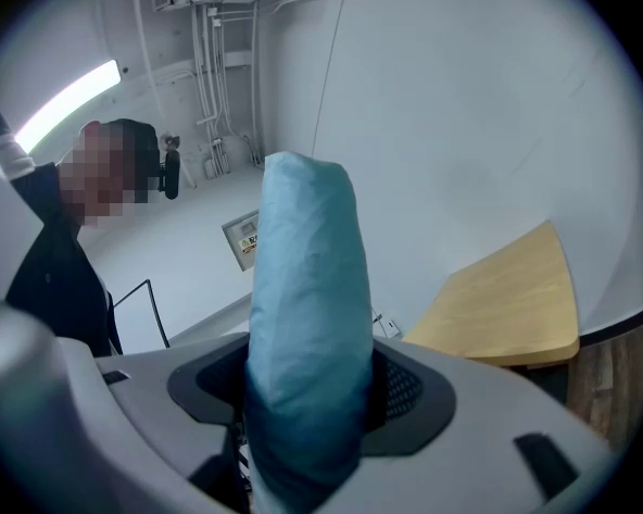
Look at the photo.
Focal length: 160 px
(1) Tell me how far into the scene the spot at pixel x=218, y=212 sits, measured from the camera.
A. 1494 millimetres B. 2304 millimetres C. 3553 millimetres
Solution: A. 1494 millimetres
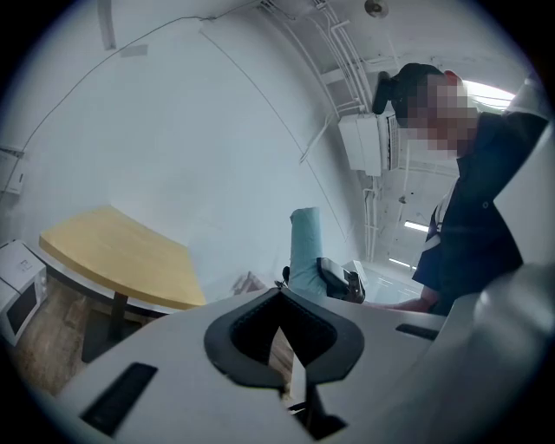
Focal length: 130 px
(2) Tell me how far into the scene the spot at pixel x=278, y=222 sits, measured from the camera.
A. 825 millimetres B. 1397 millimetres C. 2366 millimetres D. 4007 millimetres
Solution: B. 1397 millimetres
